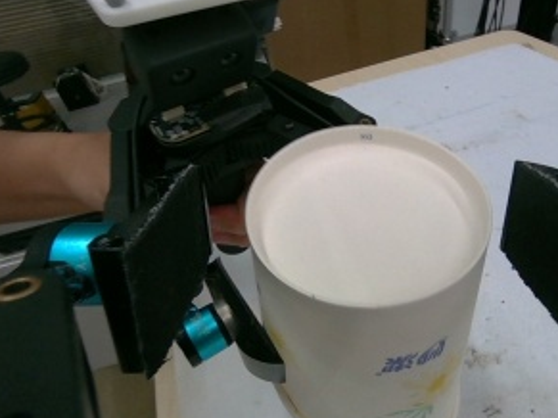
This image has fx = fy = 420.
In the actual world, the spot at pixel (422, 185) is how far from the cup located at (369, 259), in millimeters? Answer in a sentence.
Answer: I'd say 25 mm.
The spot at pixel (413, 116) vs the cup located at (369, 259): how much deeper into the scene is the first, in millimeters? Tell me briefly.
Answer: About 367 mm further away.
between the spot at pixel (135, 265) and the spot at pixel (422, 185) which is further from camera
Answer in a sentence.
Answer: That's the spot at pixel (422, 185).
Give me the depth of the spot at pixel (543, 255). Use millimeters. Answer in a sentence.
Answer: The camera is 79 mm from the spot at pixel (543, 255).
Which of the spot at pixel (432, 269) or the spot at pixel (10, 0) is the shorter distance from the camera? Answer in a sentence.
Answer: The spot at pixel (432, 269) is in front.
